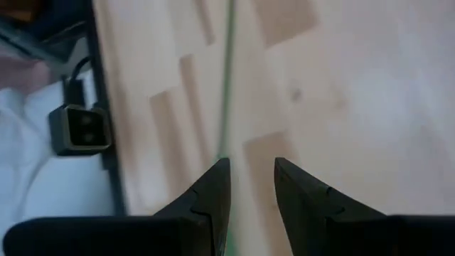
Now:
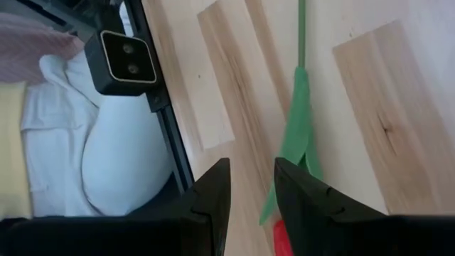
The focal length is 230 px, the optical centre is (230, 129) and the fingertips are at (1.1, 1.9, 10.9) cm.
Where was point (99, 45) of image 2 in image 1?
[63, 117]
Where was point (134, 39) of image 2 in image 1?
[92, 112]
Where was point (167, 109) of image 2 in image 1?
[116, 169]
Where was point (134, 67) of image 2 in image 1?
[90, 135]
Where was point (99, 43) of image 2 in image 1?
[63, 115]
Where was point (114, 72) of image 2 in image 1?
[72, 140]
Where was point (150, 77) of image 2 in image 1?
[103, 143]
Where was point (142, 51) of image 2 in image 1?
[98, 121]
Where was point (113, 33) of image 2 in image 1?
[75, 108]
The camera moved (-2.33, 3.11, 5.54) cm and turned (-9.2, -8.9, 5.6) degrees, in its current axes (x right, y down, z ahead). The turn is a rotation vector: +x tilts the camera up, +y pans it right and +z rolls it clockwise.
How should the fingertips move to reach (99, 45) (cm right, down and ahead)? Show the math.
In image 1: (63, 117)
Lens distortion: small
Corrected for the turn = (63, 117) rotated by (9.2, 8.9, -5.6) degrees = (108, 96)
Disparity in y = 96 − 45 = 51 px
Pixels from centre = 96 − 129 = -33 px
Depth = (focal length × move down − pixels from centre × move ahead) / disparity = (230 × 3.11 − (-33) × 5.54) / 51 = (715.3 − (-182.82)) / 51 = 898.12 / 51 = 17.6 cm
Right of the camera = (x − centre x) × depth / focal length = (99 − 230) × 17.6 / 230 = -10.0 cm
Down from the camera = (y − centre y) × depth / focal length = (45 − 129) × 17.6 / 230 = -6.4 cm
From the fingertips = (right, down, depth) − fingertips = (-10.0, -6.4, 17.6) − (1.1, 1.9, 10.9) = (-11.1, -8.3, 6.7) cm
Between the fingers? no
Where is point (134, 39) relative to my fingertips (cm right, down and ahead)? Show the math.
In image 1: (92, 112)
Lens distortion: small
Corrected for the turn = (92, 112) rotated by (9.2, 8.9, -5.6) degrees = (132, 88)
Disparity in y = 88 − 39 = 49 px
Pixels from centre = 88 − 129 = -41 px
Depth = (focal length × move down − pixels from centre × move ahead) / disparity = (230 × 3.11 − (-41) × 5.54) / 49 = (715.3 − (-227.14)) / 49 = 942.44 / 49 = 19.2 cm
Right of the camera = (x − centre x) × depth / focal length = (134 − 230) × 19.2 / 230 = -8.0 cm
Down from the camera = (y − centre y) × depth / focal length = (39 − 129) × 19.2 / 230 = -7.5 cm
From the fingertips = (right, down, depth) − fingertips = (-8.0, -7.5, 19.2) − (1.1, 1.9, 10.9) = (-9.1, -9.4, 8.3) cm
Between the fingers? no
